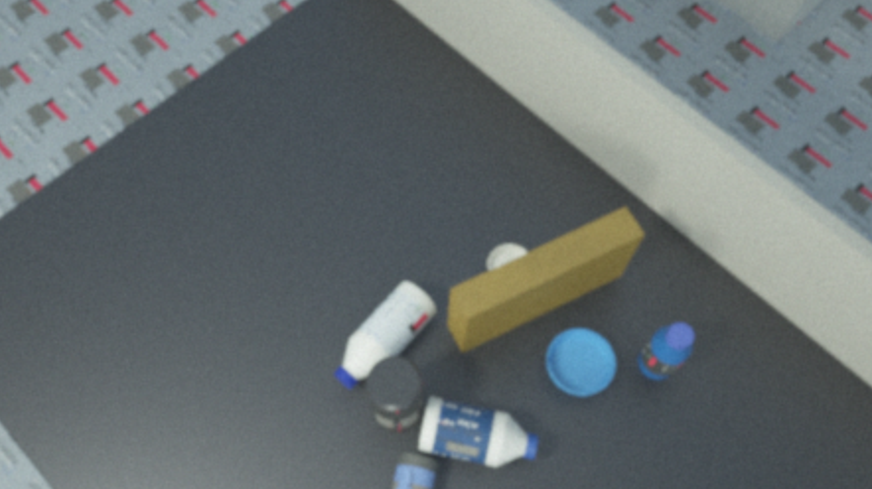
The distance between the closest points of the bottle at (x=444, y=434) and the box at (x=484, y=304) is 78 mm.
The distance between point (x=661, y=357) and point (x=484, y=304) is 235 mm.
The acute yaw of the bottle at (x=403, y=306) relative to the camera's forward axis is 38 deg.
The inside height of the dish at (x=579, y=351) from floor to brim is 20 mm.
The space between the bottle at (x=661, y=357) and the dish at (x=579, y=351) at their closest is 38 mm.
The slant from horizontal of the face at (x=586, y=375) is 0 deg.
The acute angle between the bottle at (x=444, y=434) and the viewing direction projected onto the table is 79 deg.
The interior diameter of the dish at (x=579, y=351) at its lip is 85 mm.
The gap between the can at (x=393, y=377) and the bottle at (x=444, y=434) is 8 mm.
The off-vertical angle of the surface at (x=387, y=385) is 90 deg.
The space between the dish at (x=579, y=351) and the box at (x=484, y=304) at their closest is 42 mm.
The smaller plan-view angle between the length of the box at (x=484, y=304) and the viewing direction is 61 deg.
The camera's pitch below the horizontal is 64 deg.
